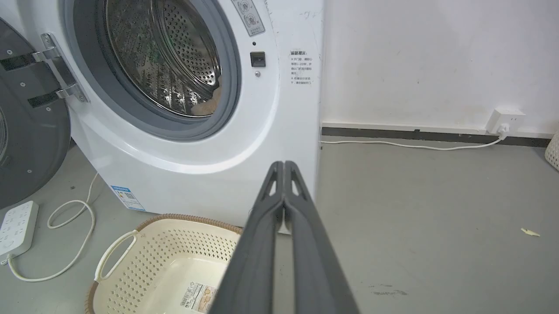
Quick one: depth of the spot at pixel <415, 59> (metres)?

0.720 metres

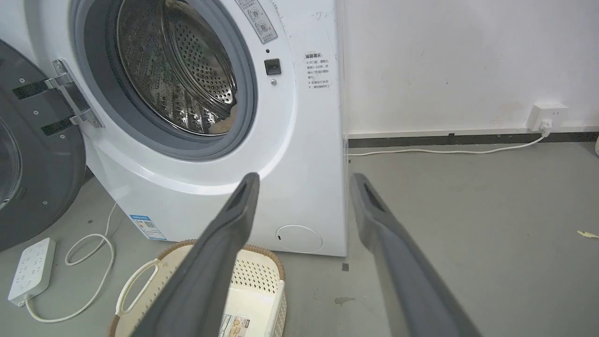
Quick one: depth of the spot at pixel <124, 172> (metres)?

0.524 metres

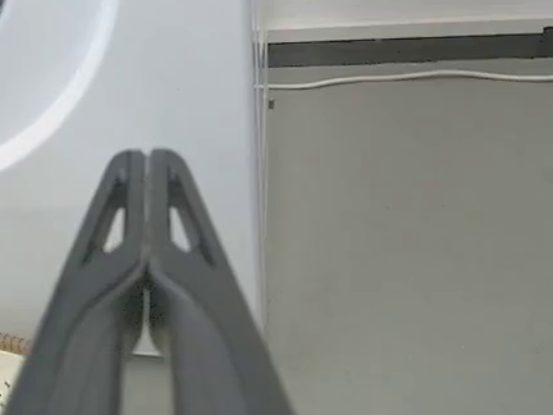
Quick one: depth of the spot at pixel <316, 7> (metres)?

0.915 metres

